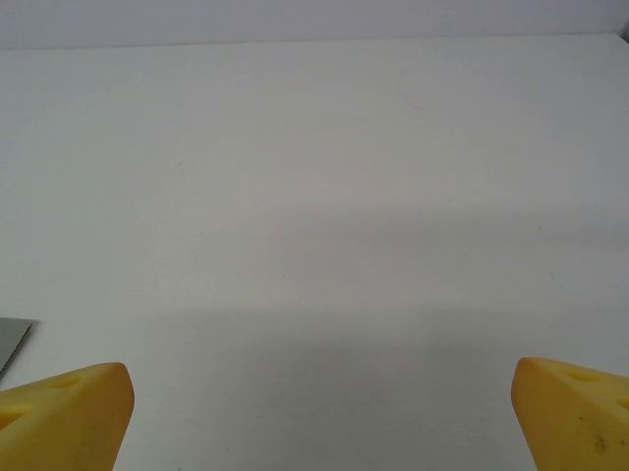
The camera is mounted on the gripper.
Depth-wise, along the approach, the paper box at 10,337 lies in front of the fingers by 7.5 cm.
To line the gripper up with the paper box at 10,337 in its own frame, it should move 15.0 cm left and 5.3 cm down.
